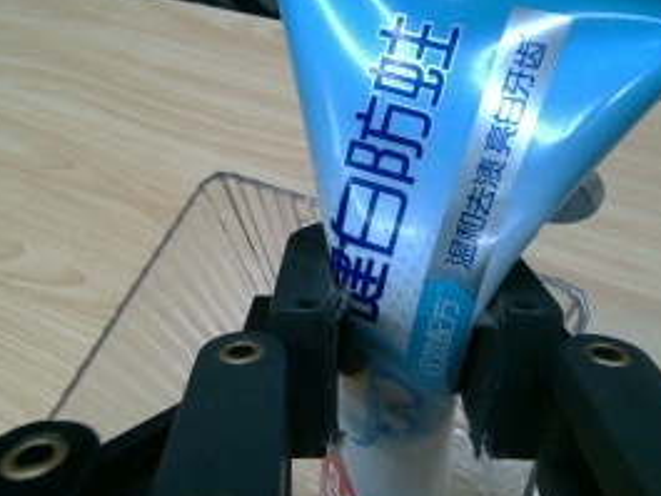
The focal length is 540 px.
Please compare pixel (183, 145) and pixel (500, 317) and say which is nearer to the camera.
Between pixel (183, 145) and pixel (500, 317), the one closer to the camera is pixel (500, 317).

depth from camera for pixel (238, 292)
From the look of it, pixel (238, 292) is 19.1 centimeters from the camera.

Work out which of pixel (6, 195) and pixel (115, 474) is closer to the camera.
Comparing pixel (6, 195) and pixel (115, 474), the smaller distance from the camera belongs to pixel (115, 474).

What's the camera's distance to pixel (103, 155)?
The camera sees pixel (103, 155) at a depth of 34.7 centimeters.

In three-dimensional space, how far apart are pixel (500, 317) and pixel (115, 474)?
The direct distance between pixel (500, 317) and pixel (115, 474) works out to 5.5 centimeters.

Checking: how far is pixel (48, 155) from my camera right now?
The distance from the camera to pixel (48, 155) is 35.4 centimeters.

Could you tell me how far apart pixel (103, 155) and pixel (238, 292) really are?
Measured point to point, pixel (103, 155) and pixel (238, 292) are 20.5 centimeters apart.

